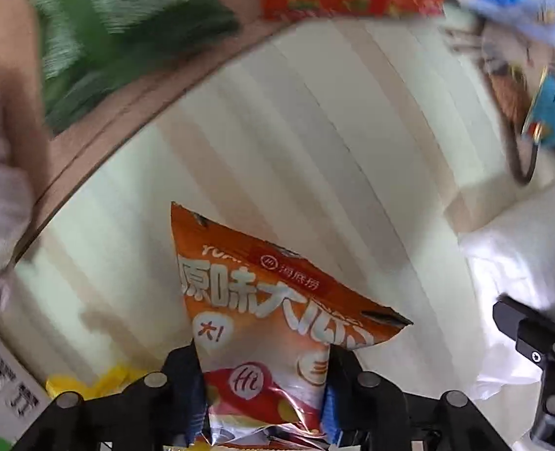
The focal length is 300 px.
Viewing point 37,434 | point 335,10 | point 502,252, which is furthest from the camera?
point 502,252

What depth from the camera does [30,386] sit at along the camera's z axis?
0.354ft

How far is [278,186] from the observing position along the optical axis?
102 millimetres

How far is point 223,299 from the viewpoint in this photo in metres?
0.08

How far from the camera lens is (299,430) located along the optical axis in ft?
0.26

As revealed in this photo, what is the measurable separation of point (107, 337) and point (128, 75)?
0.336 feet

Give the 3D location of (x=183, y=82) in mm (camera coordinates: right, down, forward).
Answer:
(-31, -49, 91)

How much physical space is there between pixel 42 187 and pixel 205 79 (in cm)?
7.6

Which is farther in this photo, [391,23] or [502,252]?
[502,252]

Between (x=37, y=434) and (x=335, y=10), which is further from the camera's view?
(x=335, y=10)

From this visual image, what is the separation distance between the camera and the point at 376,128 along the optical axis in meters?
0.10

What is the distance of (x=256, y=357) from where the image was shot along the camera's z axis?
82mm

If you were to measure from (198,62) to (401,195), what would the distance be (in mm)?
87

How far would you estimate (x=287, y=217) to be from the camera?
10.4 cm

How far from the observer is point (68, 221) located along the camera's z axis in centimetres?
9.6

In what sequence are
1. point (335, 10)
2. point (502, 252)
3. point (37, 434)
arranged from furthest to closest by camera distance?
point (502, 252)
point (335, 10)
point (37, 434)

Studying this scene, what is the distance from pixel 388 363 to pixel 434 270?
0.05 metres

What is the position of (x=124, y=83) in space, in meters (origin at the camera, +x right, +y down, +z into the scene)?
(-0.046, -0.045, 0.077)

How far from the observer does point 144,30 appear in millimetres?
66

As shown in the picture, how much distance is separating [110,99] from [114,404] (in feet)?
0.33

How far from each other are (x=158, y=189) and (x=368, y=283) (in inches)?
3.36

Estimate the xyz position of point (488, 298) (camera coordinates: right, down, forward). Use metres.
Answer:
(0.108, 0.035, 0.122)

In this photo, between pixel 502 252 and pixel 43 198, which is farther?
pixel 502 252
